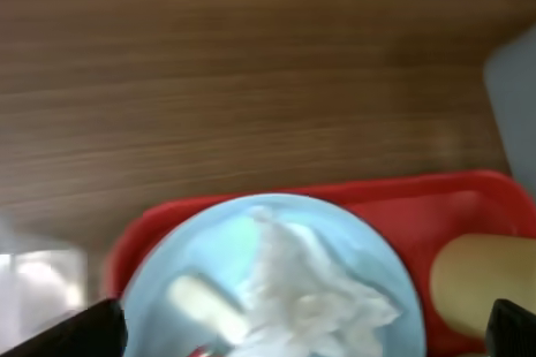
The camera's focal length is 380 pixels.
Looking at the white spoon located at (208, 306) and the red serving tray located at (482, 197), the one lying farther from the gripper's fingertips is the red serving tray.
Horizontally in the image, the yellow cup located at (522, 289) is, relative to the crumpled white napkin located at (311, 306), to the right.
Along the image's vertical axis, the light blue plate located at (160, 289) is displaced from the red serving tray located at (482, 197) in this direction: down.
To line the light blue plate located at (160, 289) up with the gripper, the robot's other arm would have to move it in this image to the right.
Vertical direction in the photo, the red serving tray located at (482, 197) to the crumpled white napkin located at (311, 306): down.
